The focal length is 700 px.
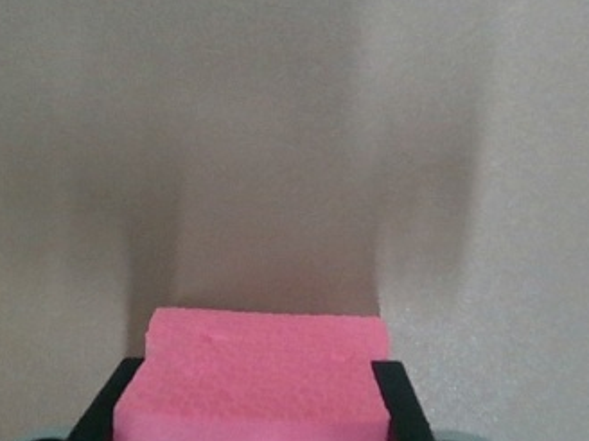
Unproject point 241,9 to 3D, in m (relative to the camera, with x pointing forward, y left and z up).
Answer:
(0.172, 0.013, 0.053)

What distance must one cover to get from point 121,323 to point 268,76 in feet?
0.249

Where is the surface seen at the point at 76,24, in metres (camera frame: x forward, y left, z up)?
(0.174, 0.055, 0.050)

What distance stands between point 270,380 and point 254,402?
0.035 ft

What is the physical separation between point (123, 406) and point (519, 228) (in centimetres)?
10.7

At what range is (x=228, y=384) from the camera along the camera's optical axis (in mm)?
140

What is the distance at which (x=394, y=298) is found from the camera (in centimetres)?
18.4

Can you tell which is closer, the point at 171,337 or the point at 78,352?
the point at 171,337

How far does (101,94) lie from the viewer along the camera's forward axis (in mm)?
177

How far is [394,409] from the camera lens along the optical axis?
0.140m

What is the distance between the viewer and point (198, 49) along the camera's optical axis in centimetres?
17.4

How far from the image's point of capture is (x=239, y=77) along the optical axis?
17.5 cm

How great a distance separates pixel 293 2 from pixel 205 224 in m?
0.061

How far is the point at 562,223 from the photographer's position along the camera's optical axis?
17.9cm

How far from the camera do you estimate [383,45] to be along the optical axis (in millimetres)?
172

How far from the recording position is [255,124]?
0.177 m

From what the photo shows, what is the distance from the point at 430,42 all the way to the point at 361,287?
2.58 inches

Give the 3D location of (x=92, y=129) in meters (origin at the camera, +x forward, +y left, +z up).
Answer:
(0.178, 0.052, 0.024)

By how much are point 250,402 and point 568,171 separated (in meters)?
0.101

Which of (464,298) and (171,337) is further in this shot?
(464,298)

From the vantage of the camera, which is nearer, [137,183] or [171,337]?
[171,337]
